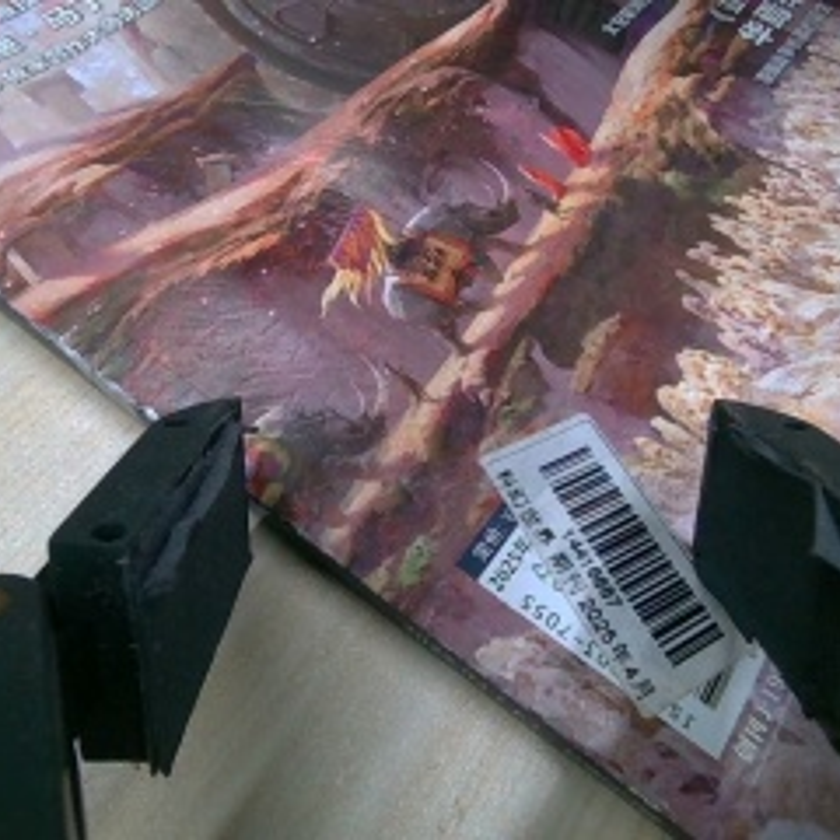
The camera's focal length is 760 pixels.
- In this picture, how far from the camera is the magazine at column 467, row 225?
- Somewhere near 13.8 centimeters.
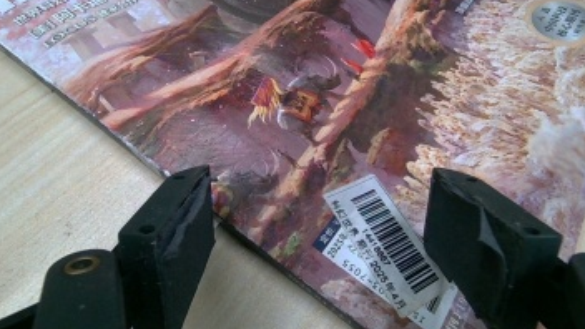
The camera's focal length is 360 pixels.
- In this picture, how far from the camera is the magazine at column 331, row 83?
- Somewhere near 14.0 centimeters.
